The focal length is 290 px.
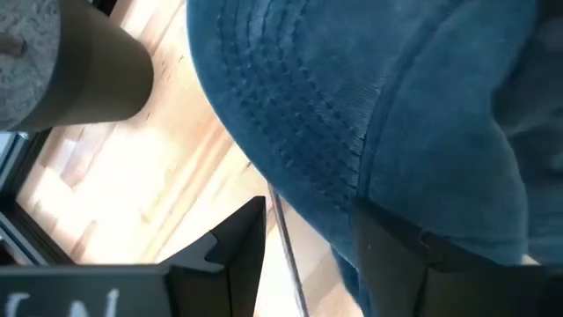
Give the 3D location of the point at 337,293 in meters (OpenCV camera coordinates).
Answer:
(0.044, 0.109, 0.235)

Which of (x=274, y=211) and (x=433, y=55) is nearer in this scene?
(x=433, y=55)

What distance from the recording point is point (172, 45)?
0.263 metres

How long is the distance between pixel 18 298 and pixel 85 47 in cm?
19.7

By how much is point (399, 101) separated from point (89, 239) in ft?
1.057

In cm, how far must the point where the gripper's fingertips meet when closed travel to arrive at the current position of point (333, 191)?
1.6

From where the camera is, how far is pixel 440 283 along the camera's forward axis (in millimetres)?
55

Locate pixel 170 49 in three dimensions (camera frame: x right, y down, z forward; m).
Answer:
(-0.106, -0.104, 0.263)

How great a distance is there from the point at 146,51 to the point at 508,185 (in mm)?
291

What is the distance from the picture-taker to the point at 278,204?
239 millimetres

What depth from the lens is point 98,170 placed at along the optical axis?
0.286 m

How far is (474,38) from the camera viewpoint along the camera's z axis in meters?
0.105

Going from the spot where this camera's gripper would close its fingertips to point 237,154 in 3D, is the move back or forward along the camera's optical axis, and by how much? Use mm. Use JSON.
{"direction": "forward", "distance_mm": 138}

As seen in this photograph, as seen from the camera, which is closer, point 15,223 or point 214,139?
point 214,139

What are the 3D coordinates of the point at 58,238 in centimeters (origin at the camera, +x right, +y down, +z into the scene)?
(-24.2, 8.2, 30.2)

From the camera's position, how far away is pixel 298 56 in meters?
0.117

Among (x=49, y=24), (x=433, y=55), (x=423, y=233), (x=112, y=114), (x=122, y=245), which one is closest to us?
(x=423, y=233)

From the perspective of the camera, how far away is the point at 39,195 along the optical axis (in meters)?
0.308

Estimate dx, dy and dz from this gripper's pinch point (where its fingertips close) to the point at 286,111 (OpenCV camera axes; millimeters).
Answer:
(-9, -40, 12)

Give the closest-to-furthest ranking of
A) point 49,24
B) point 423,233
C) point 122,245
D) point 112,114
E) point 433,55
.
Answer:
point 423,233 → point 433,55 → point 49,24 → point 112,114 → point 122,245

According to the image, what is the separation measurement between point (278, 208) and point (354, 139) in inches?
5.35

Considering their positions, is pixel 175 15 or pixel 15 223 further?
pixel 15 223

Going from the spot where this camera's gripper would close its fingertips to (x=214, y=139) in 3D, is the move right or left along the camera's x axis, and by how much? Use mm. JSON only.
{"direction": "left", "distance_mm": 72}

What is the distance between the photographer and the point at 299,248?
240mm

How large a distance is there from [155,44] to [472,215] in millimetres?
283

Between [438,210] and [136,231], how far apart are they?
267 millimetres

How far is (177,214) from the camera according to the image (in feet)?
0.869
